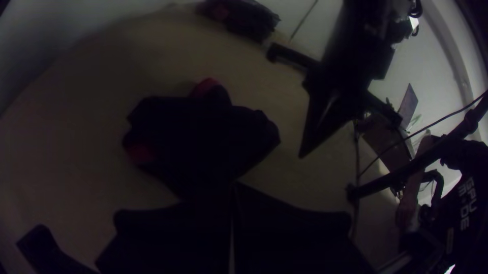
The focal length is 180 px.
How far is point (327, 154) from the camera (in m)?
0.352
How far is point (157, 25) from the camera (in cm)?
38.2
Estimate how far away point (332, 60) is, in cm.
12.3
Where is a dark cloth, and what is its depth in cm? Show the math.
Pixel: (199, 140)
Endpoints: (158, 97), (238, 176)
Size in the image = sqrt((238 - 158)**2 + (176 - 97)**2) = 112 px
Actual size ~ 15.6 cm
Distance from the camera = focal length * actual size / size in the image = 180 * 15.6 / 112 = 25.1 cm
